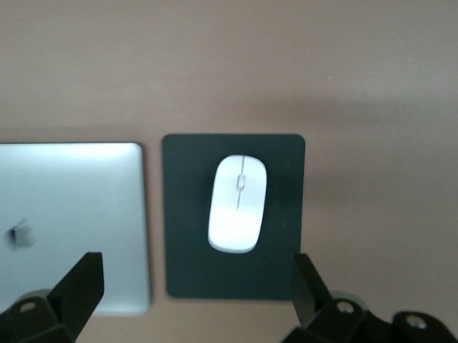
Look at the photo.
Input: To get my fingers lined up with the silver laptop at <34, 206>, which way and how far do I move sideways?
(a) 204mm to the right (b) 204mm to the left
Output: (b) 204mm to the left
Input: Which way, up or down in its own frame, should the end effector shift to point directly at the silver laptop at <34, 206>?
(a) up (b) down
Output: (b) down
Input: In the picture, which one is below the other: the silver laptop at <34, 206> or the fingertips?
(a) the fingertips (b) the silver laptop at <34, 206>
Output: (a) the fingertips
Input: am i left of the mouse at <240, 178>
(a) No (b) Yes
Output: (b) Yes
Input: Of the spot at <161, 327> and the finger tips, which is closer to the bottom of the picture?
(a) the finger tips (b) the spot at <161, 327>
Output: (b) the spot at <161, 327>
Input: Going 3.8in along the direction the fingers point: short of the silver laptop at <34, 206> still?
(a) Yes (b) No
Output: (a) Yes
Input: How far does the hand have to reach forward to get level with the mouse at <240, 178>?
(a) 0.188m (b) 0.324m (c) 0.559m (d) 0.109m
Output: (a) 0.188m
